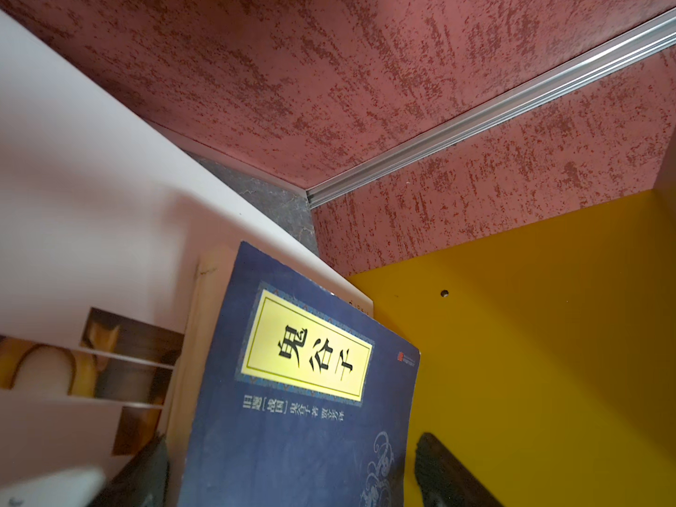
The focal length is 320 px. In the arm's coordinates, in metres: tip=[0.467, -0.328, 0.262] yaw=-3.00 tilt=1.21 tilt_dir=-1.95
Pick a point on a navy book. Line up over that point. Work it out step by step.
Navy book: at (284, 456)
Going straight down, the gripper lands at: (232, 455)
Error right in the picture: about 0.029 m
Error up in the picture: about 0.000 m
Picture right, in the arm's axes = (cos(yaw), sin(yaw)) = (cos(-3.00), sin(-3.00)) = (-0.990, -0.141)
Picture up, in the arm's axes = (-sin(yaw), cos(yaw)) = (0.141, -0.990)
Move = error right * picture right + error up * picture up = 0.029 * (-0.990, -0.141) + 0.000 * (0.141, -0.990) = (-0.029, -0.004) m
Target = tip + move = (0.467, -0.328) + (-0.029, -0.004) = (0.438, -0.332) m
Length of the move = sqrt((-0.029)^2 + (-0.004)^2) = 0.029 m
Lined up already (within 0.02 m)? 0.029 >= 0.02, so no
